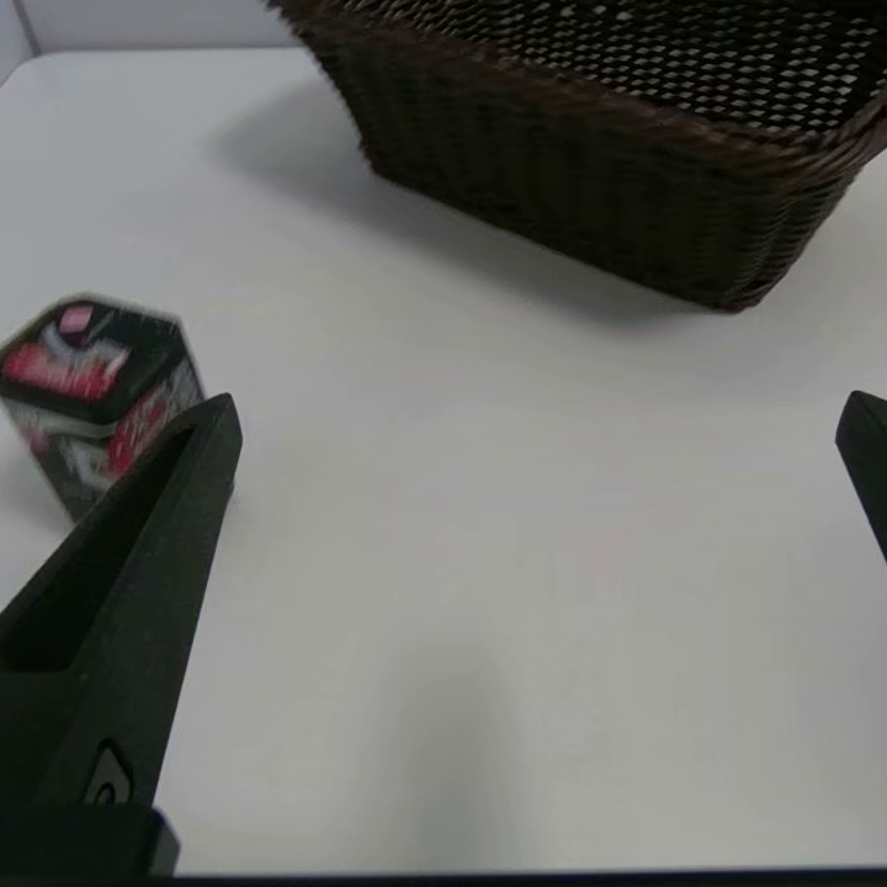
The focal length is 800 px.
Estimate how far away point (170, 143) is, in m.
0.481
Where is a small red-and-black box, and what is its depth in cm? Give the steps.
Position in the image: (91, 373)
Endpoints: (28, 443), (176, 322)
Apparent size = √((176 − 28)² + (443 − 322)²) = 191 px
Actual size ≈ 5.4 cm
Depth = focal length × actual size / apparent size = 800 × 5.4 / 191 = 22.6 cm
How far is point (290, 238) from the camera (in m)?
0.410
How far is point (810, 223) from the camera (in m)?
0.332
